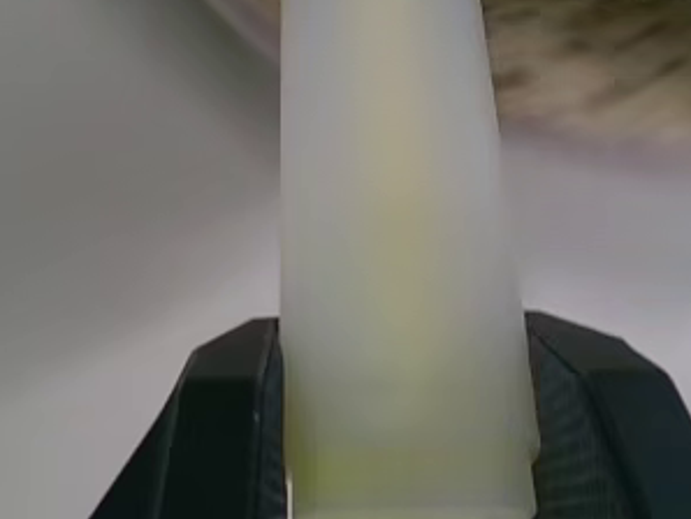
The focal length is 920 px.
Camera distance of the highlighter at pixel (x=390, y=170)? 9.5 centimetres
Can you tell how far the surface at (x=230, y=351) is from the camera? 8.1 centimetres
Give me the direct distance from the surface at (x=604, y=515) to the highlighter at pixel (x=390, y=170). 4.1 centimetres
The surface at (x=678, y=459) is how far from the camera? 6.7 centimetres
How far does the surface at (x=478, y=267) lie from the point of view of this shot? 9.1 centimetres
